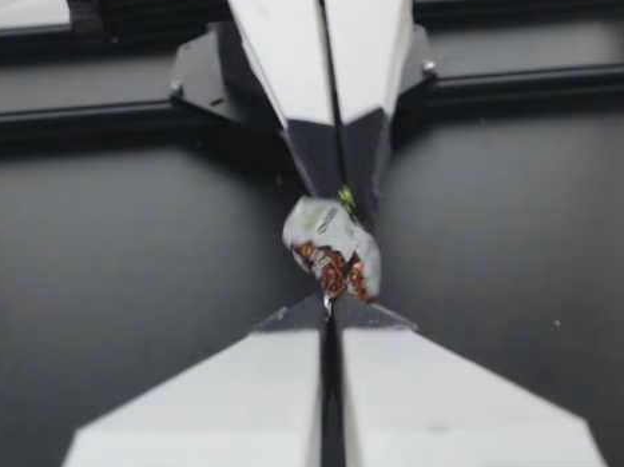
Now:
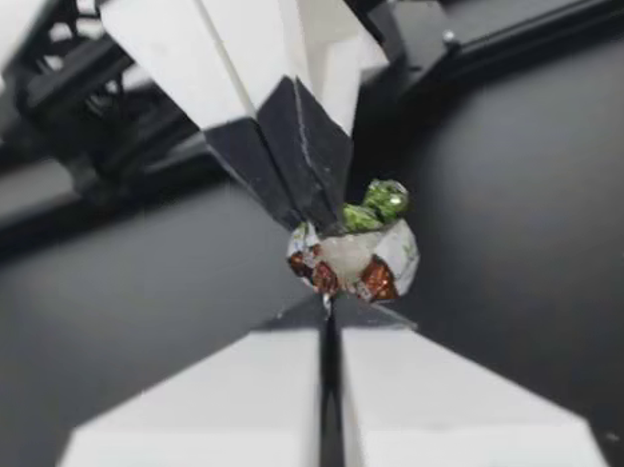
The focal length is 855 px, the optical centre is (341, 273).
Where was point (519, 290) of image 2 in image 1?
[441, 328]
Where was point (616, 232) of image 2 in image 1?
[544, 297]
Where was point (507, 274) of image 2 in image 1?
[433, 310]
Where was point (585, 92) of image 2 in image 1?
[541, 157]
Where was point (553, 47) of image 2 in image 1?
[519, 105]
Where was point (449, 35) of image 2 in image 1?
[429, 65]
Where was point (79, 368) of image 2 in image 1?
out of view
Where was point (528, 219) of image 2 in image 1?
[463, 262]
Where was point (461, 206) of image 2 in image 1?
[401, 232]
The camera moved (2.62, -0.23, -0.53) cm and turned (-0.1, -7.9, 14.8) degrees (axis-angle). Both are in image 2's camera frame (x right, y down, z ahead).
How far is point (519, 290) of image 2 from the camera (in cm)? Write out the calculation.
Same point in image 1: (441, 328)
Lens distortion: small
Corrected for the turn = (441, 328) rotated by (0.1, 7.9, -14.8) degrees = (573, 284)
Parallax in x = 573 - 519 = 54 px
Pixels from centre = 573 - 341 = 232 px
Depth = (focal length × move right - pixels from centre × move ahead) / parallax = (855 × 2.62 - 232 × (-0.53)) / 54 = (2240.1 - (-122.96)) / 54 = 2363.06 / 54 = 43.8 cm
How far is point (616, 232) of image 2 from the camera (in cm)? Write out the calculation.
Same point in image 1: (544, 297)
Lens distortion: small
Corrected for the turn = (544, 297) rotated by (0.1, 7.9, -14.8) degrees = (671, 226)
Parallax in x = 671 - 616 = 55 px
Pixels from centre = 671 - 341 = 330 px
Depth = (focal length × move right - pixels from centre × move ahead) / parallax = (855 × 2.62 - 330 × (-0.53)) / 55 = (2240.1 - (-174.9)) / 55 = 2415 / 55 = 43.9 cm
